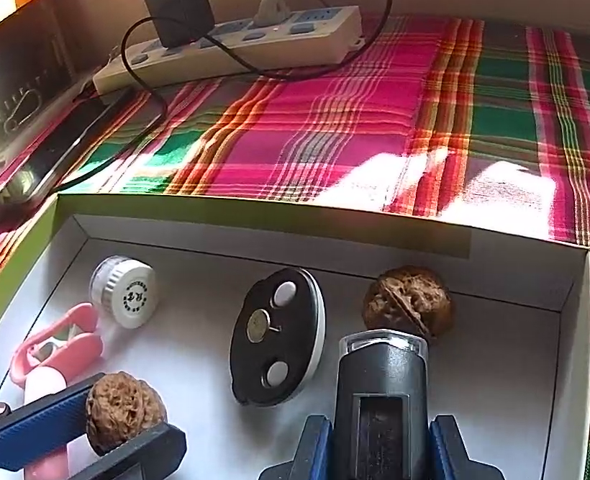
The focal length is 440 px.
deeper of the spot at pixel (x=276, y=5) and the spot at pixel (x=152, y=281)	The spot at pixel (x=276, y=5)
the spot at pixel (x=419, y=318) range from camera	12.5cm
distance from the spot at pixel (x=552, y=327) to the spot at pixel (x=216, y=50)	31.6cm
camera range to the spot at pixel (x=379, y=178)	20.5cm
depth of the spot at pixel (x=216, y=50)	33.5cm
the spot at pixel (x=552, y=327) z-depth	12.9cm
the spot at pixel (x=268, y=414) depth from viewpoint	13.7cm
